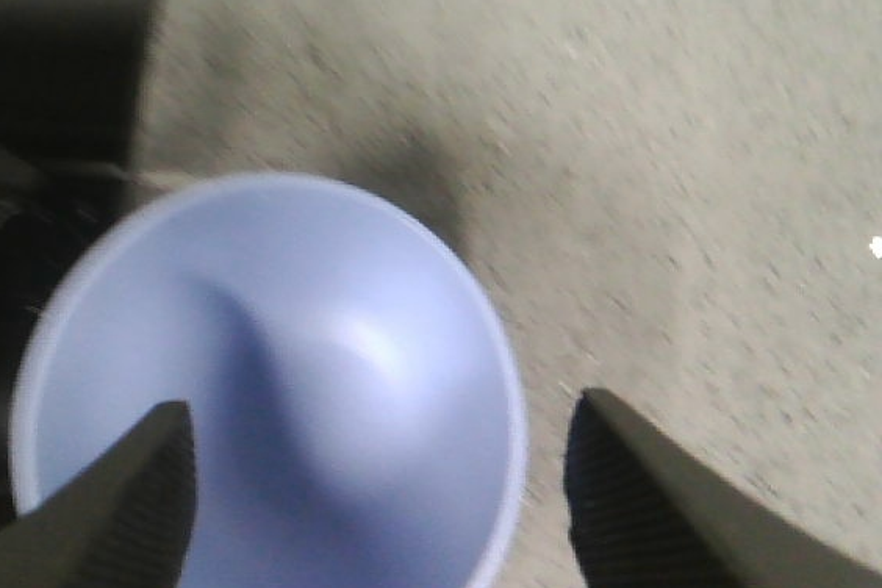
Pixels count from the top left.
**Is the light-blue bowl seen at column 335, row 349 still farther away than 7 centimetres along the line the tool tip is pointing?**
yes

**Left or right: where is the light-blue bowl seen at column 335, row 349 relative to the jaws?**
left

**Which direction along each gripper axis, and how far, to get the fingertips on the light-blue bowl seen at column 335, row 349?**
left: 1.8 centimetres, then down: 6.6 centimetres, then forward: 15.4 centimetres

